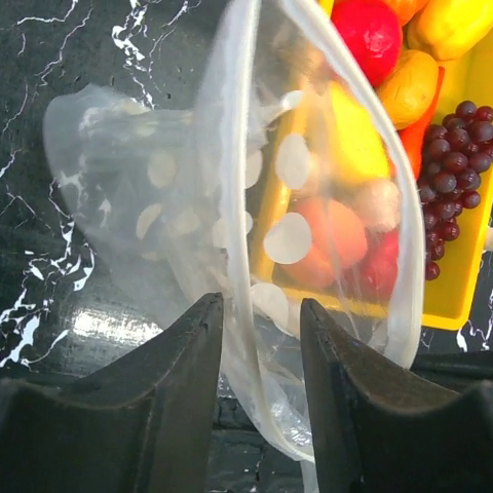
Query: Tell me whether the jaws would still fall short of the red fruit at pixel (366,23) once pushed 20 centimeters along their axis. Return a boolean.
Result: true
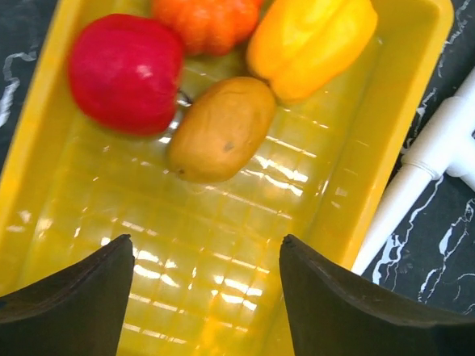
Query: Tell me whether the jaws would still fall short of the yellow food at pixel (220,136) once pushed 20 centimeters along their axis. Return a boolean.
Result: false
